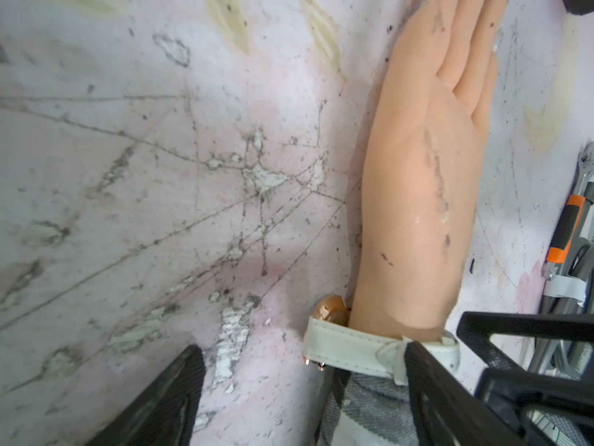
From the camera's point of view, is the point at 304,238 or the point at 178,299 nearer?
the point at 178,299

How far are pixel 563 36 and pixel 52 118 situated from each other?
39.7 centimetres

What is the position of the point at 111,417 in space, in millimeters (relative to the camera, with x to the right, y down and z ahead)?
(-62, 61, 87)

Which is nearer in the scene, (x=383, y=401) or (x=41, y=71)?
(x=41, y=71)

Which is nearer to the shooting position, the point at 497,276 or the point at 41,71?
the point at 41,71

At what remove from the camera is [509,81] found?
193mm

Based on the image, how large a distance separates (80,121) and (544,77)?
1.142 feet

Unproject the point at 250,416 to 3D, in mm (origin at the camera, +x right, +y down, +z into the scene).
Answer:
(-21, 82, 115)

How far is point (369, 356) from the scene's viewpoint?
0.094m

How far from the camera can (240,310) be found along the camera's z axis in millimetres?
104

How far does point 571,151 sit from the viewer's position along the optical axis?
304 mm

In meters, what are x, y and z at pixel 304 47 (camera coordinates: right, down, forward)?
(0.003, -0.067, 0.100)

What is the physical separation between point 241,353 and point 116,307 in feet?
0.165

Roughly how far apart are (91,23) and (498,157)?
26.1cm

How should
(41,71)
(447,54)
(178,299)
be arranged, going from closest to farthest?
(41,71), (178,299), (447,54)

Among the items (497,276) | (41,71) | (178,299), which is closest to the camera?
(41,71)

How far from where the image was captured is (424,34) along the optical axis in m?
0.099

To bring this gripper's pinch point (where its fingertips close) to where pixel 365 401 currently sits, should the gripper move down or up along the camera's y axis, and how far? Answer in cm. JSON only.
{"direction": "down", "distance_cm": 2.5}

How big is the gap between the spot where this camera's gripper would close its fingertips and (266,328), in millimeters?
23

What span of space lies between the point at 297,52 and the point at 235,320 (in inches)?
4.12

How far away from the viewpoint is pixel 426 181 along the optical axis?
0.095 metres

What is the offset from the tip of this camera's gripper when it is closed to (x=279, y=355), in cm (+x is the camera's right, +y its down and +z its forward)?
(-1.1, 0.9, 2.2)

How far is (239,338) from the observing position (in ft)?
0.348

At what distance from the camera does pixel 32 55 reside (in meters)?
0.064

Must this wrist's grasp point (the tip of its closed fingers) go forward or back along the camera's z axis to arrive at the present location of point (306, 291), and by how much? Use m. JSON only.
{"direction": "forward", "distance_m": 0.024}

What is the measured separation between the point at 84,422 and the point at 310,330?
0.261 feet

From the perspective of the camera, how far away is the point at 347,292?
0.135 m
